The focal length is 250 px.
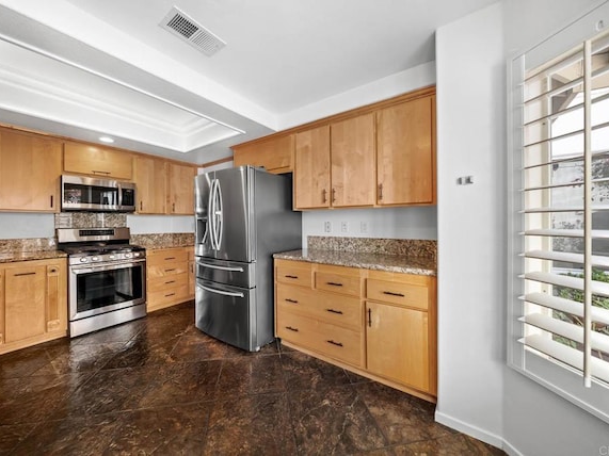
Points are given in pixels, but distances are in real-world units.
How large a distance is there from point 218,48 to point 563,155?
2.17 m

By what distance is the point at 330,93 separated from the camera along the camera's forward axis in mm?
2499

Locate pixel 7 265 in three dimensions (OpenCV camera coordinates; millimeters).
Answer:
(-2915, 371, 2423)

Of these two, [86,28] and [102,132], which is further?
[102,132]

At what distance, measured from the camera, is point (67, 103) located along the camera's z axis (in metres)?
2.57

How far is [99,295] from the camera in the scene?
3.03 meters

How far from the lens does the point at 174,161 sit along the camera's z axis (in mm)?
4089

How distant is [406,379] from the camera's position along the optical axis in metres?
1.84

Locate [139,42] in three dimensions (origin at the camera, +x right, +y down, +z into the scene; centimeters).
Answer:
(-115, -129, 172)

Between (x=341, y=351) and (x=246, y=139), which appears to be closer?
(x=341, y=351)

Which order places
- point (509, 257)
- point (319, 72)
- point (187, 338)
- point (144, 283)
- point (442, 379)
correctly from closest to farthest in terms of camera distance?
point (509, 257)
point (442, 379)
point (319, 72)
point (187, 338)
point (144, 283)

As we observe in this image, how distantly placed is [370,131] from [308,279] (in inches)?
57.4

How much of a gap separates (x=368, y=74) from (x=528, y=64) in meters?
1.18

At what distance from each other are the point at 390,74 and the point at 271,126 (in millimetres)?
1310

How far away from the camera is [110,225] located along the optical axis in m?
3.64

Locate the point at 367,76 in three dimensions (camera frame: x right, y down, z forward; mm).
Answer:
(547, -1332, 2224)

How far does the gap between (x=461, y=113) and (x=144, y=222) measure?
174 inches

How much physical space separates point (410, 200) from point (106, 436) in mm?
2598

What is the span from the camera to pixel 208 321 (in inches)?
112

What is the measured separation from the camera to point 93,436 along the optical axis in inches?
59.0

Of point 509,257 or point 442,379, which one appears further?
point 442,379

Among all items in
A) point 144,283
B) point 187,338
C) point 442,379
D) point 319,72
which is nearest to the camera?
point 442,379

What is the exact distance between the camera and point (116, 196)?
340cm
